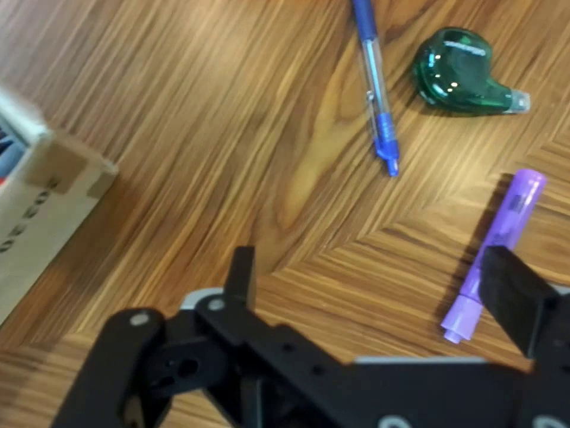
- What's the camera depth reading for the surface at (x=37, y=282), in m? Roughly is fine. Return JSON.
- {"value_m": 0.24}
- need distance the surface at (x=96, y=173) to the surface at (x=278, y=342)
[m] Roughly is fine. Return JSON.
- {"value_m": 0.16}
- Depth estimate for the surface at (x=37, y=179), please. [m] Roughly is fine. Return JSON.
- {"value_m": 0.16}
